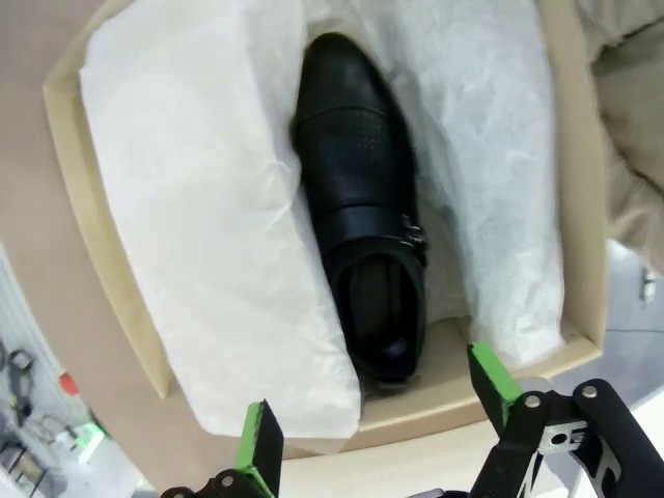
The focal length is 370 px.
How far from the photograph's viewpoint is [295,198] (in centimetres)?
20.5

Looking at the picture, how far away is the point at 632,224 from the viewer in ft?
0.986

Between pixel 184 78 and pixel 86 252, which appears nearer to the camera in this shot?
pixel 184 78

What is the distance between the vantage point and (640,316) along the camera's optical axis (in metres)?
1.414

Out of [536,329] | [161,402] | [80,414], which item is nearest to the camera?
[536,329]

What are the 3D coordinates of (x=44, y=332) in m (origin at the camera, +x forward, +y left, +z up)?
(0.386, 0.394, -0.085)

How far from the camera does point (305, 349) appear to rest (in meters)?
0.239

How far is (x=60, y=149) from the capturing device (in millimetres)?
291

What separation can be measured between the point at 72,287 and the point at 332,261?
0.336 meters

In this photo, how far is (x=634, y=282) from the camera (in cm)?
134.2

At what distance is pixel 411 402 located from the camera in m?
0.274

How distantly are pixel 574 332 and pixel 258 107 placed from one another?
284 millimetres

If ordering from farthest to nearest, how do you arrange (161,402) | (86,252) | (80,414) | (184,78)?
1. (80,414)
2. (161,402)
3. (86,252)
4. (184,78)

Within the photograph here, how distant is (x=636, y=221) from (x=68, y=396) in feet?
2.965

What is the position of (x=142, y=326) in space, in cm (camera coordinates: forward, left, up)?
(36.7, 21.4, -6.3)

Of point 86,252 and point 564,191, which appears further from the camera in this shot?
point 86,252

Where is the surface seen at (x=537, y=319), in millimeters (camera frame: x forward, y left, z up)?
(236, -139, -35)

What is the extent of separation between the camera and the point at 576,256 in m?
0.251

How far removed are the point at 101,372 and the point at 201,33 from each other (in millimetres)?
429

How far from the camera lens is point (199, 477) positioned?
494 mm

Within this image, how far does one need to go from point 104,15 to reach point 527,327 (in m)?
0.377

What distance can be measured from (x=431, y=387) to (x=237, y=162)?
21.9 cm

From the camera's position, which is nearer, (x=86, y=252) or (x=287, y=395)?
(x=287, y=395)
